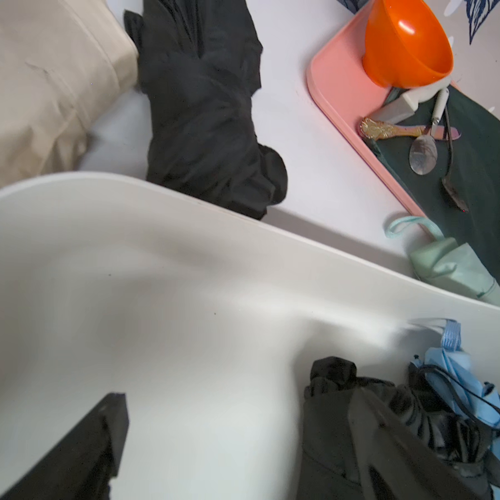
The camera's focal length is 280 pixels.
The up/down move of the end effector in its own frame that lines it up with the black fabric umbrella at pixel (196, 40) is 0.113m up.
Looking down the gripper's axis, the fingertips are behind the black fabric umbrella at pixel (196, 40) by 0.134m.
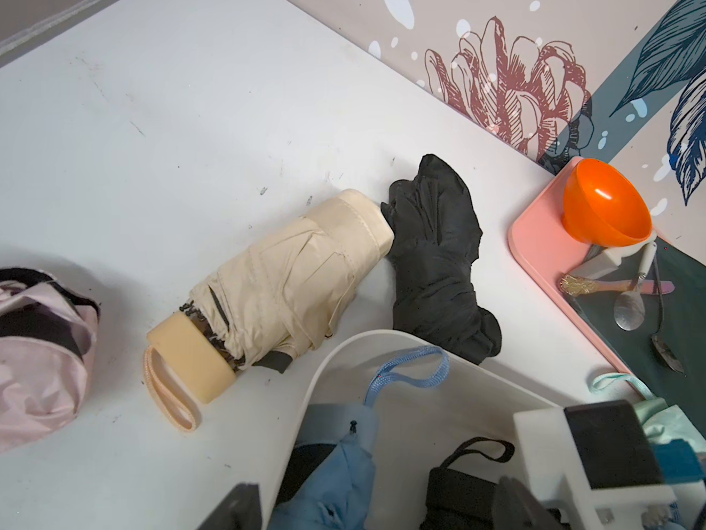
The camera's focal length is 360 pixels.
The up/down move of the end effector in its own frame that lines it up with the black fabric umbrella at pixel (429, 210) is 0.009m up.
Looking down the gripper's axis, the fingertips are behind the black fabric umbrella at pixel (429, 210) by 0.234m.
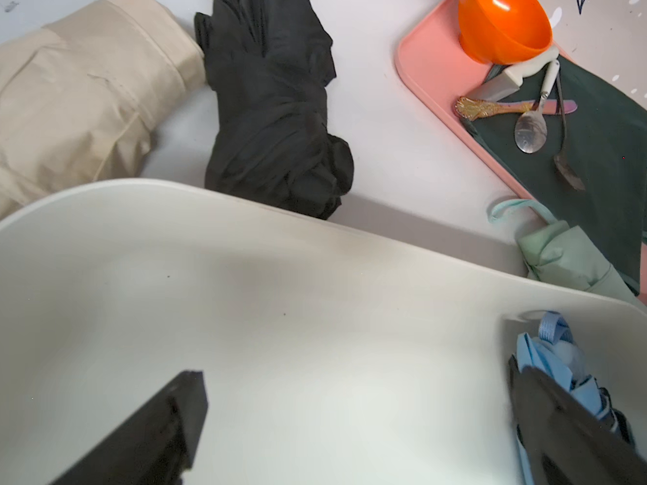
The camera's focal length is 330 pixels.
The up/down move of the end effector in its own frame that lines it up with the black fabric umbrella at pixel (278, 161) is 0.026m up.
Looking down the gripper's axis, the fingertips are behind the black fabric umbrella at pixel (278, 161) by 0.097m.
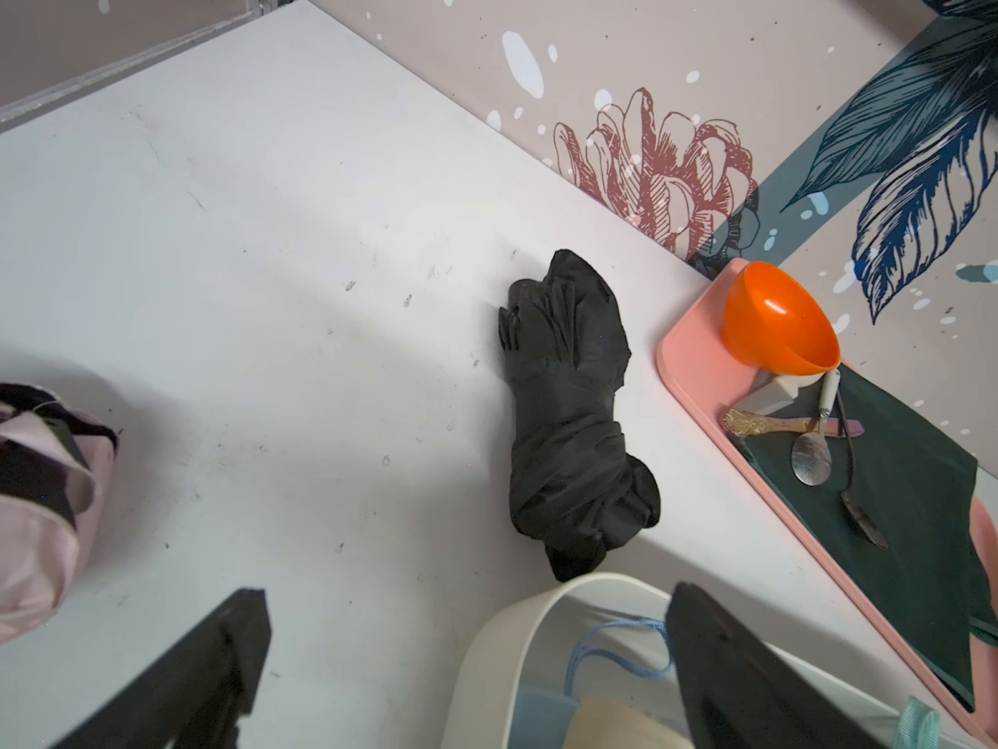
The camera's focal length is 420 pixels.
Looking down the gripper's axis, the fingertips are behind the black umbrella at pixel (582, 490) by 0.101m.
